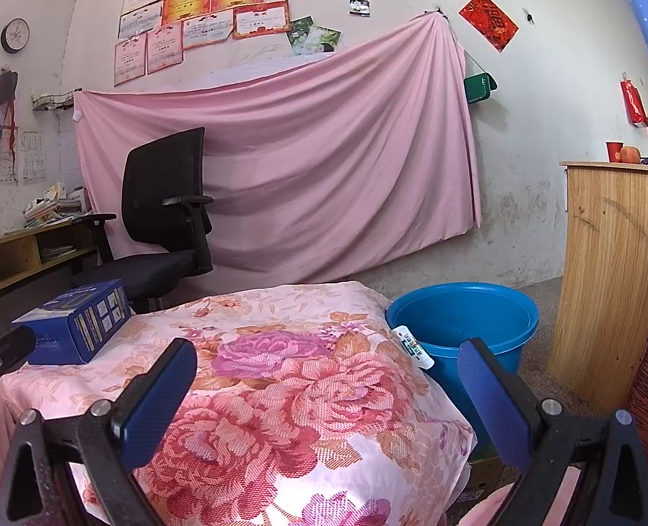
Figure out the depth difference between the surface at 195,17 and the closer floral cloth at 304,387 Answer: 31.0 in
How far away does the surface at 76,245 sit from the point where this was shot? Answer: 39.6 in
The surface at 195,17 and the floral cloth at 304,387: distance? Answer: 66.2 in
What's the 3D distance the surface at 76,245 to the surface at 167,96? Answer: 30.6 in
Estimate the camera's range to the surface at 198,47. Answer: 43.4 in
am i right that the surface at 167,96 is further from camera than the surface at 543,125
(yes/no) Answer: no
